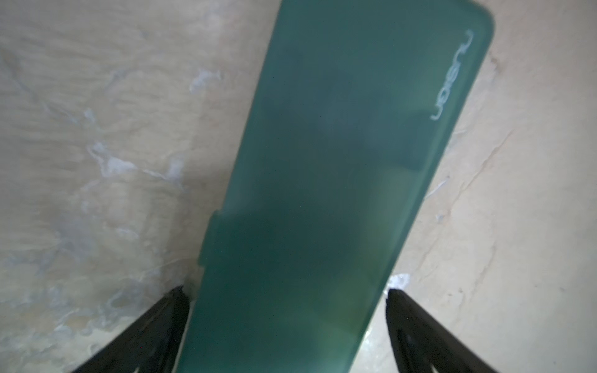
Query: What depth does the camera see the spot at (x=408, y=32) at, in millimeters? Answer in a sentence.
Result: From the lens, the spot at (x=408, y=32) is about 66 millimeters away.
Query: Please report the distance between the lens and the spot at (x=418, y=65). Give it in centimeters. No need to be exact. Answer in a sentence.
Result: Relative to the camera, the spot at (x=418, y=65) sits at a depth of 7 centimeters.
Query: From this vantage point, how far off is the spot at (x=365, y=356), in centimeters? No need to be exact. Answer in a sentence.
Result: The spot at (x=365, y=356) lies at roughly 12 centimeters from the camera.
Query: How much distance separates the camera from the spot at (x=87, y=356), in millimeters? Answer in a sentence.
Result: Relative to the camera, the spot at (x=87, y=356) sits at a depth of 96 millimeters.
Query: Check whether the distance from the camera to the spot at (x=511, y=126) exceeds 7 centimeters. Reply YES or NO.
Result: YES.
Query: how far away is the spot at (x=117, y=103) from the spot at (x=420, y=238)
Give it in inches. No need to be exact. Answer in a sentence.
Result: Between the spot at (x=420, y=238) and the spot at (x=117, y=103), the distance is 6 inches.
